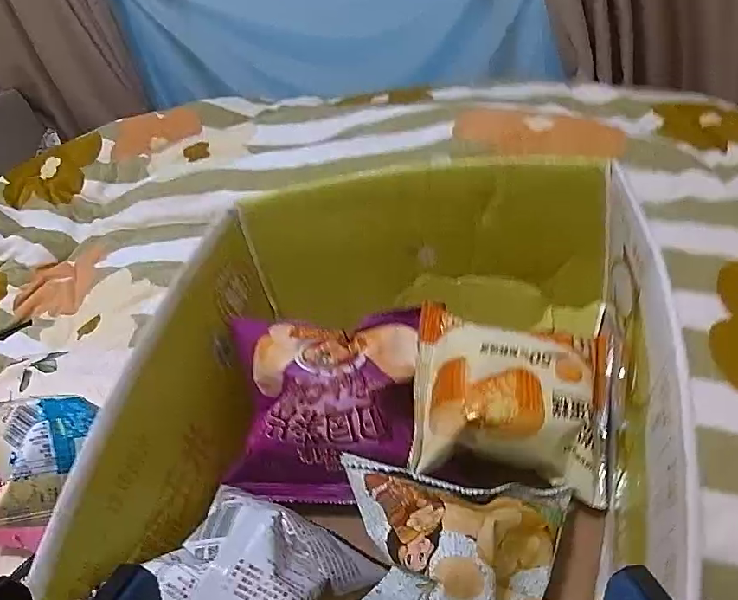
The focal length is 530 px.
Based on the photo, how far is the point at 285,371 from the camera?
0.890 feet

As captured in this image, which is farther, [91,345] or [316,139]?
[316,139]

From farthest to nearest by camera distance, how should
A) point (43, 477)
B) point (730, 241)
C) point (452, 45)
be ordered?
point (452, 45) > point (730, 241) > point (43, 477)

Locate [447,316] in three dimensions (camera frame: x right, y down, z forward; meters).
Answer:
(0.043, 0.009, 0.291)

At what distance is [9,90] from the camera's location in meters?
1.407

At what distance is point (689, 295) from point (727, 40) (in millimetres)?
899

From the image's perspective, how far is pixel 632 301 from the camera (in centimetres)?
24.0

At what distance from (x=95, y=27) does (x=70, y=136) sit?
1.345 ft

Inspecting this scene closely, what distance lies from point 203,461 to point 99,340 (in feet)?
2.165

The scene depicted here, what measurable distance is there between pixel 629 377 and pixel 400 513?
0.129 meters

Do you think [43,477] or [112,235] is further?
[112,235]

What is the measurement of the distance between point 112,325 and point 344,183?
2.225ft

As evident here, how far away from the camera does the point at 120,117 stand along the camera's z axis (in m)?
1.503

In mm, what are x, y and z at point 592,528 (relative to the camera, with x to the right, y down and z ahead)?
(115, 112, 235)

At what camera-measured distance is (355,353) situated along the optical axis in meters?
0.278

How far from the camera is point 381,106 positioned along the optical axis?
1.144 metres

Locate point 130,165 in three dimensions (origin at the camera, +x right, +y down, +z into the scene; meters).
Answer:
(-0.593, -0.365, 1.226)

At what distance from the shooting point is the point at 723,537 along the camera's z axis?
0.380 metres

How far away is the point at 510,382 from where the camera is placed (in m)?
0.248

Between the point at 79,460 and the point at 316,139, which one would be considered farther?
the point at 316,139

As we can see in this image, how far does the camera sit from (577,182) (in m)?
0.289

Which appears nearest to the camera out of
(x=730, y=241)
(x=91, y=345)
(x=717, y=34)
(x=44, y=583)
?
(x=44, y=583)

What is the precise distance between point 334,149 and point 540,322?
0.764m
